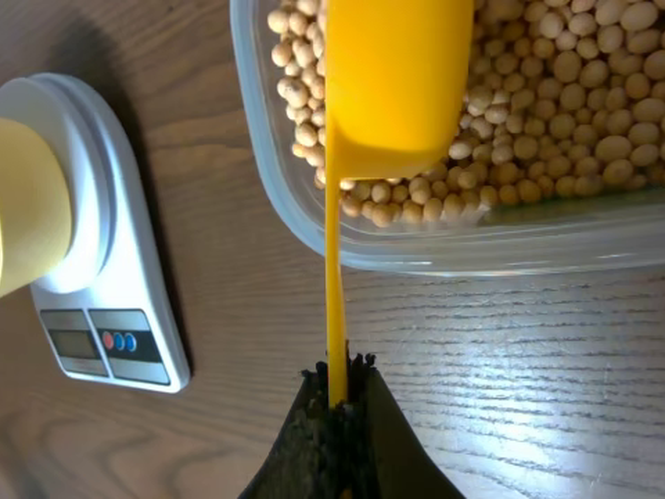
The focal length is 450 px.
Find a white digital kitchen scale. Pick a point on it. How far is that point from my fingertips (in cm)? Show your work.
Where the fingertips would meet: at (330, 412), depth ~ 9.5 cm
White digital kitchen scale: at (100, 295), depth ~ 30.3 cm
Ahead = object depth - fingertip depth = 30.3 - 9.5 = 20.8 cm
Right of the fingertips ~ -15.6 cm
Down from the fingertips ~ -0.2 cm
Total distance = sqrt(ahead**2 + right**2 + down**2) = sqrt(20.8**2 + (-15.6)**2 + (-0.2)**2) = 26.0 cm
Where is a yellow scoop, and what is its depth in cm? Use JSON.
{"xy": [398, 40], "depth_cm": 10.1}
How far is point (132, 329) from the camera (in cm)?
29.5
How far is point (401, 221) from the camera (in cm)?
13.9
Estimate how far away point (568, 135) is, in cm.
12.8
